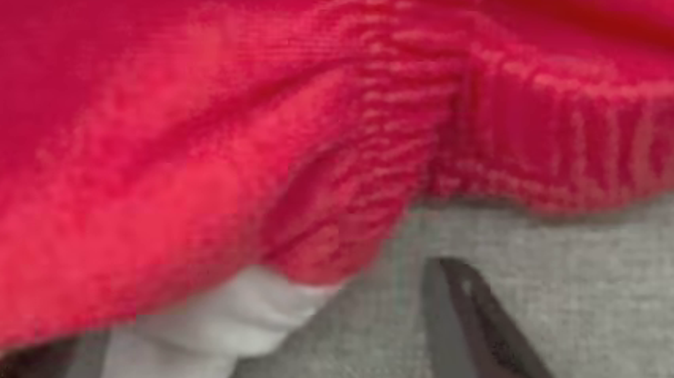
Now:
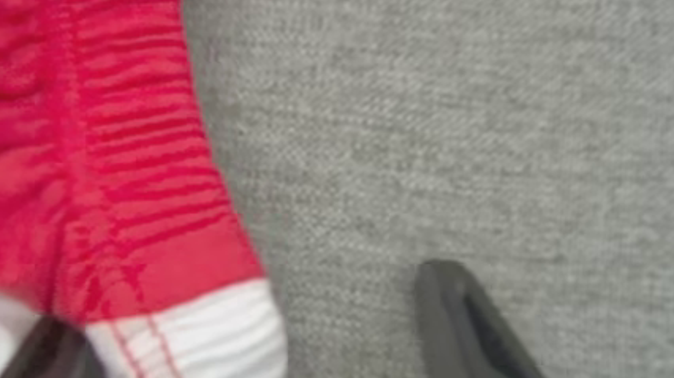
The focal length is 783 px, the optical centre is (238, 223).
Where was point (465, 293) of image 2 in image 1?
on the gripper
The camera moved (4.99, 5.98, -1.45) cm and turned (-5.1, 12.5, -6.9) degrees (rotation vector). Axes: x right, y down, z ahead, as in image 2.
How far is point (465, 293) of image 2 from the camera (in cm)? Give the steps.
Match in image 1: it moves with the camera, so can't triangulate
Depth: about 8.8 cm
